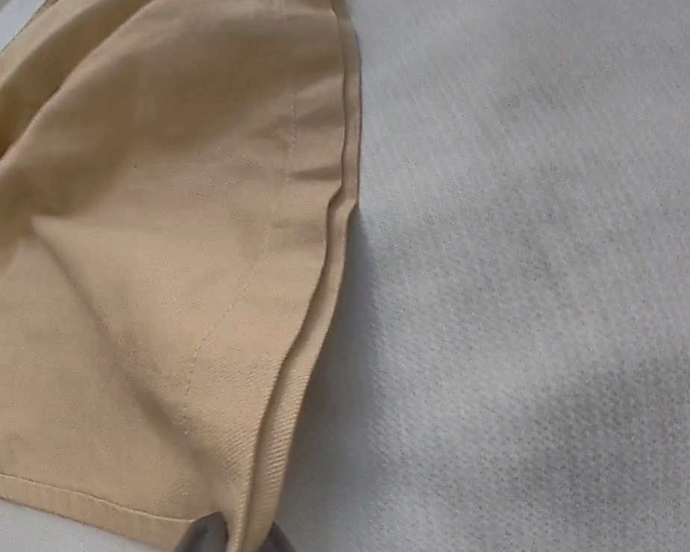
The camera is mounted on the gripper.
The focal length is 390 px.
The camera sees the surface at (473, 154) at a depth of 11.2 cm.
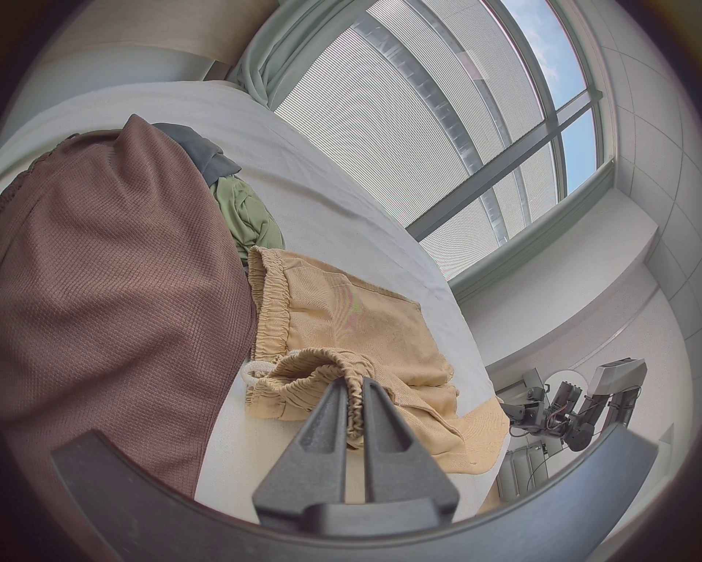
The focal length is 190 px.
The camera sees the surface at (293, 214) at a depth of 33.4 cm.
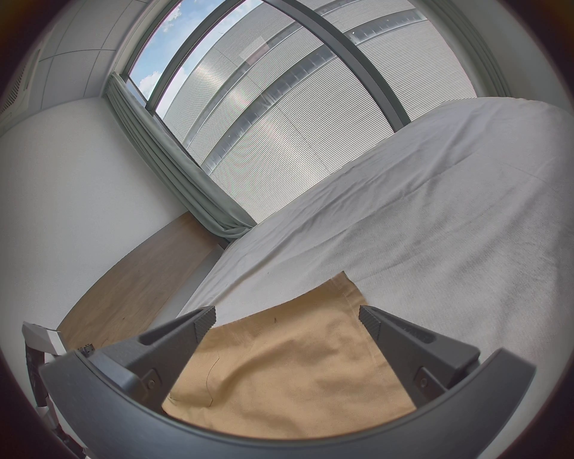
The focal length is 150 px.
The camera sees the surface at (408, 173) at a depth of 31.4 cm.
